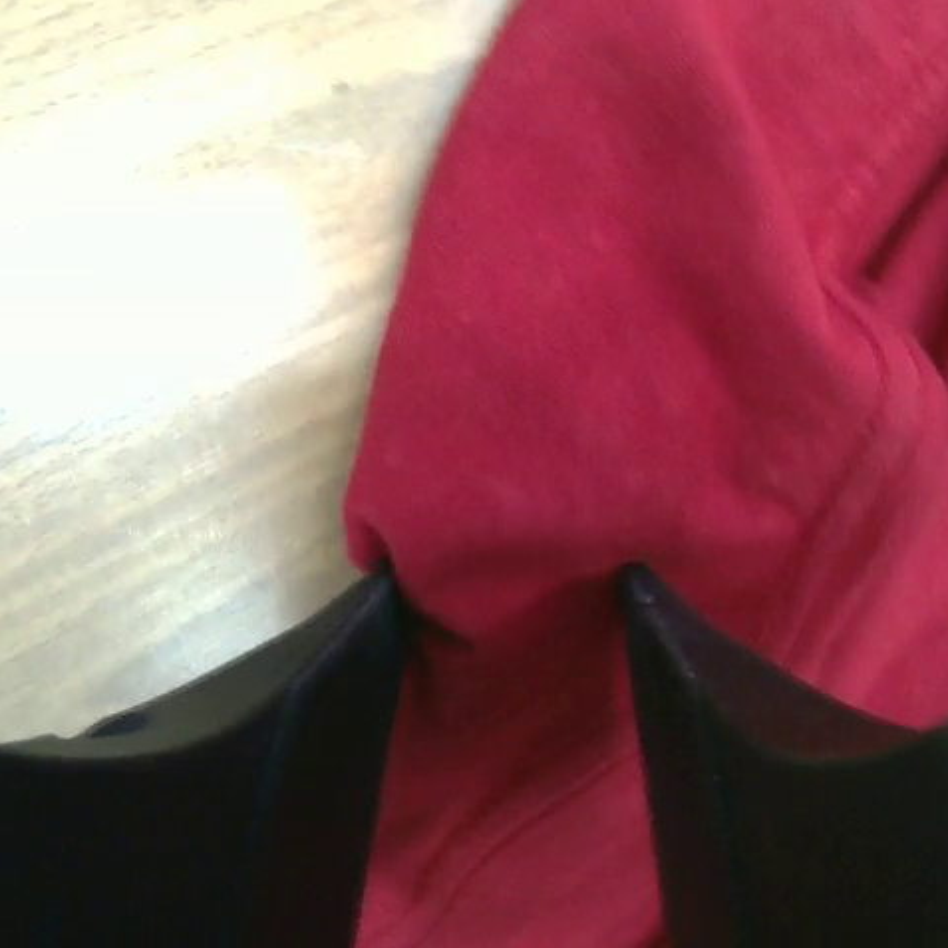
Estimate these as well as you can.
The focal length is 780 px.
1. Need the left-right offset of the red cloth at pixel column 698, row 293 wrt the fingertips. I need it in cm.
3.5 cm to the right.
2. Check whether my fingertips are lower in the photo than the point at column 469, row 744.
No.
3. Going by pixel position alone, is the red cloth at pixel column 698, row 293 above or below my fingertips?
Above.
